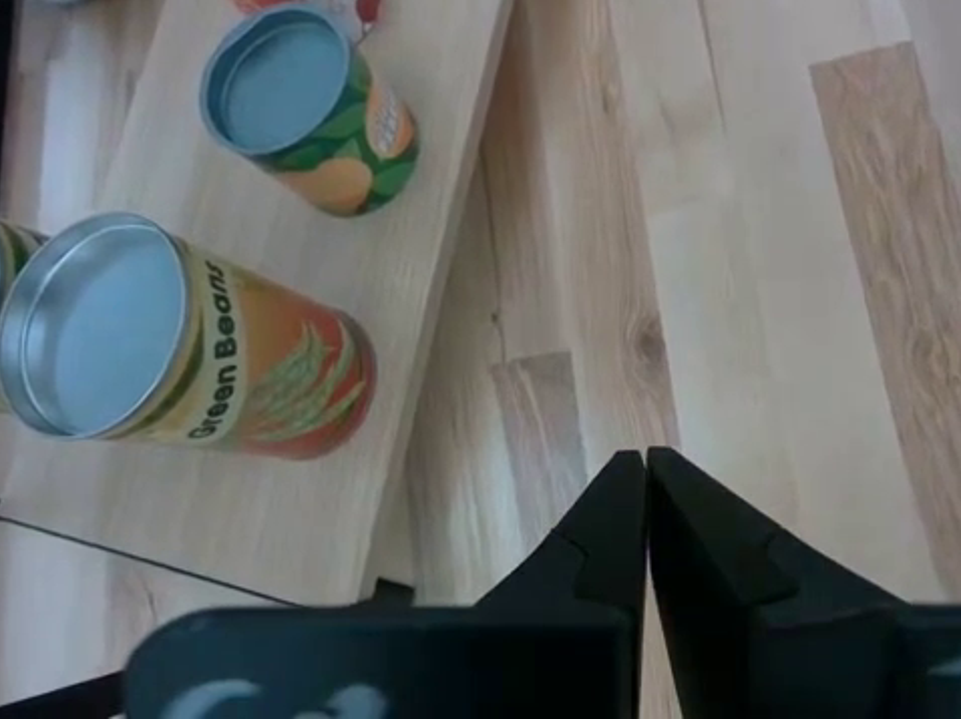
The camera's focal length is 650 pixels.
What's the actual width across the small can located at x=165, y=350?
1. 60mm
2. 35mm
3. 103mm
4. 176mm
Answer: 1.
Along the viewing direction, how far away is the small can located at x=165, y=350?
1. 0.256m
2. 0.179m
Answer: 2.
